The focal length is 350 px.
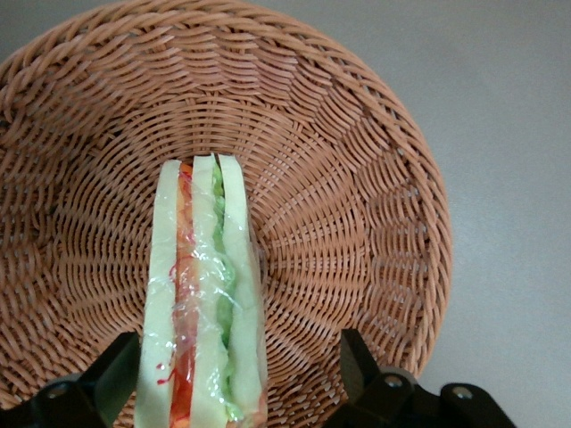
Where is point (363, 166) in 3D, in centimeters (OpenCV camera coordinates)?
(4.8, -3.3, 21.9)

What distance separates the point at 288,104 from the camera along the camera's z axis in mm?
217

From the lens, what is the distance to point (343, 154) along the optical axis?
22.4 cm

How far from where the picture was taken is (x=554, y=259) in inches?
10.14

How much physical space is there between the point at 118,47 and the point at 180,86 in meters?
0.040

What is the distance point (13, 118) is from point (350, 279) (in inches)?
8.65

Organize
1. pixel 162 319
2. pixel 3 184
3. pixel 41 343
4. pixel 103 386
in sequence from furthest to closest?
pixel 41 343, pixel 3 184, pixel 162 319, pixel 103 386

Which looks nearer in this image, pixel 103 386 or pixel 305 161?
pixel 103 386

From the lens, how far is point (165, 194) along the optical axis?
187 millimetres

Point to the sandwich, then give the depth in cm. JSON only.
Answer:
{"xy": [201, 294], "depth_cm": 15.0}

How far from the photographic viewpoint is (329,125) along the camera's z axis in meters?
0.214

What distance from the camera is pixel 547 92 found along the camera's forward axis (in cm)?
23.6

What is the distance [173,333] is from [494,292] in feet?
0.777

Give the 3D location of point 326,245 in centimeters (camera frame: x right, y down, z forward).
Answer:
(2.6, 1.8, 23.4)

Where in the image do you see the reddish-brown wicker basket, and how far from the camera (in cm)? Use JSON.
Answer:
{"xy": [357, 197], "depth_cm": 23.2}

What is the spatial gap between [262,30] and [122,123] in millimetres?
109

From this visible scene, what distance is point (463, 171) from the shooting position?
244mm

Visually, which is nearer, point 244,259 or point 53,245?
point 244,259

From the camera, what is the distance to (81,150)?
222 millimetres
